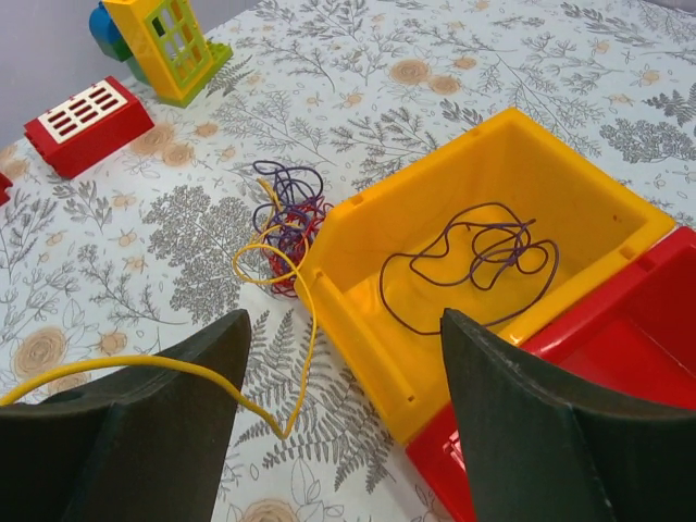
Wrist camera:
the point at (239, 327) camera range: 0.133m
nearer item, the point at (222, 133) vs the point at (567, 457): the point at (567, 457)
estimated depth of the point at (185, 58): 0.419m
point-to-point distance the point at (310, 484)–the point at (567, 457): 0.212m
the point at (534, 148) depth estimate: 0.260m
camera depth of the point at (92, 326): 0.315m
